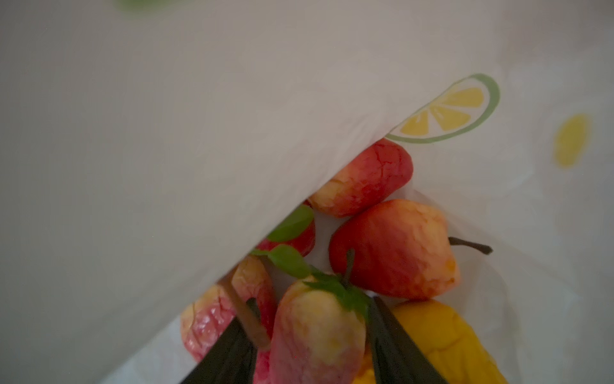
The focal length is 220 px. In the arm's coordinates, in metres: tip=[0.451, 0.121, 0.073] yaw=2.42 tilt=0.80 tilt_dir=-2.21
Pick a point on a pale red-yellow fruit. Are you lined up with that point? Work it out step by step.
Pale red-yellow fruit: at (316, 335)
Spot straight below the gripper: (312, 305)
Offset right in the picture ≈ 0.001 m
Offset up in the picture ≈ -0.011 m
Picture right, in the arm's axes = (cos(yaw), sin(yaw)) = (cos(2.42), sin(2.42)) = (-0.751, 0.661)
Picture up, in the arm's axes = (-sin(yaw), cos(yaw)) = (-0.661, -0.751)
Move = offset right · picture right + offset up · picture up = 0.001 · (-0.751, 0.661) + (-0.011) · (-0.661, -0.751) = (0.007, 0.009) m
Goal = tip + move = (0.451, 0.121) + (0.007, 0.009) = (0.458, 0.130) m
Distance to move = √(0.007² + 0.009²) = 0.011 m
Lined up (within 0.02 m)? 0.011 < 0.02, so yes
